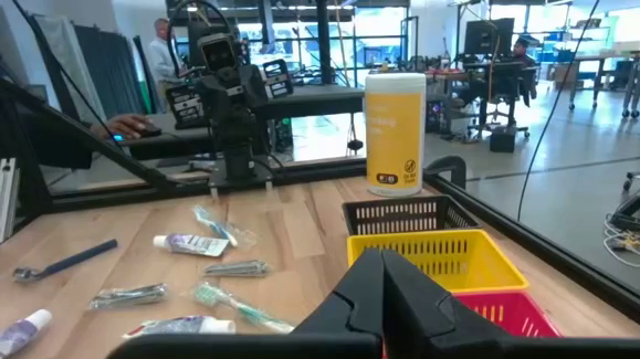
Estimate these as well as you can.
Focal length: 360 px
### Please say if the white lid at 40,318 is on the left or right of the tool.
left

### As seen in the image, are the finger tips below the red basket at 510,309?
no

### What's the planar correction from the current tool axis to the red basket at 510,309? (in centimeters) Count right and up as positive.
(12.0, -13.2)

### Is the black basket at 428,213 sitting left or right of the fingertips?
right

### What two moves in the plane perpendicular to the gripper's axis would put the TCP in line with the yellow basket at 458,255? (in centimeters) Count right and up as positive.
(10.9, -14.5)

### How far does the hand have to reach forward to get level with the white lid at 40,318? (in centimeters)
18.6

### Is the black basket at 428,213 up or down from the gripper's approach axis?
down

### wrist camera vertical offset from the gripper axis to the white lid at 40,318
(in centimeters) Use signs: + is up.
-17.3

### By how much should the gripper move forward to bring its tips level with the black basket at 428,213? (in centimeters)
38.3

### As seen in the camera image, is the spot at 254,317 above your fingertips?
no

